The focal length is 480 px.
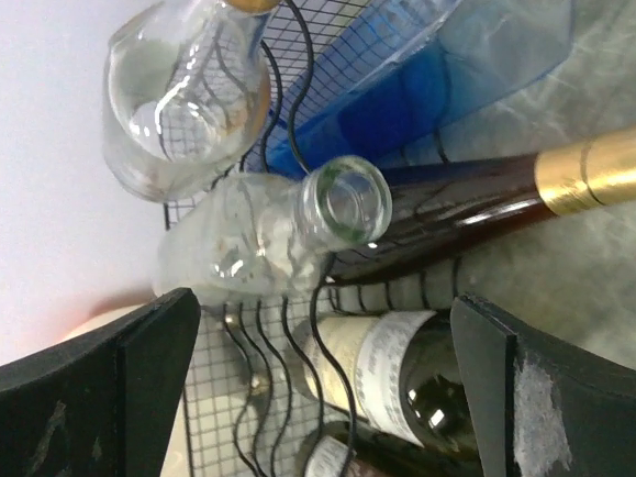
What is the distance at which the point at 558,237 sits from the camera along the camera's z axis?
241 millimetres

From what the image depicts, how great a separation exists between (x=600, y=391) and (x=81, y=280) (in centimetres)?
62.0

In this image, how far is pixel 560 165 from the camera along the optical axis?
18.3 centimetres

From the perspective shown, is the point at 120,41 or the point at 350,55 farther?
the point at 350,55

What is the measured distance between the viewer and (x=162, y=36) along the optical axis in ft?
0.777

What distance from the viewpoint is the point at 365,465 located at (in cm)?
30.0

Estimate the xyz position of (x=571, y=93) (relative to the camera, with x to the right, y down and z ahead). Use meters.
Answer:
(0.126, -0.072, 0.230)

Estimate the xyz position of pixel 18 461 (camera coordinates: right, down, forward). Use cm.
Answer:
(-4.3, 3.2, 7.0)

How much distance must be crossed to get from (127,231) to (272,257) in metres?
0.404

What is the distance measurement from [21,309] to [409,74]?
57.2 cm

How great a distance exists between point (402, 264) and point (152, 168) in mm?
161

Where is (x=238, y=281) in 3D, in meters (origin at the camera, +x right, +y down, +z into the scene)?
(-0.034, 0.019, 0.212)

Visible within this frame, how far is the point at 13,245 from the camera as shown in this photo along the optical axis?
0.517 m

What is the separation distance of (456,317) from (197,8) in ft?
0.503

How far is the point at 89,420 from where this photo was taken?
0.088 metres

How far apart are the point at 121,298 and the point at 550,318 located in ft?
1.819

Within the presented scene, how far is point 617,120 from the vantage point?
8.29 inches

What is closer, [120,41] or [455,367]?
[455,367]

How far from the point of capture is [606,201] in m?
0.175

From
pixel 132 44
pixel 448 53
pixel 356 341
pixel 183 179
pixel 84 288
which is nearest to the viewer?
pixel 448 53

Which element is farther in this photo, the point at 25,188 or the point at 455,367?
the point at 25,188

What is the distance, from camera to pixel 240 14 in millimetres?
177

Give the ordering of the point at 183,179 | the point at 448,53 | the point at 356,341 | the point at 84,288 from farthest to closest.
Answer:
the point at 84,288
the point at 183,179
the point at 356,341
the point at 448,53
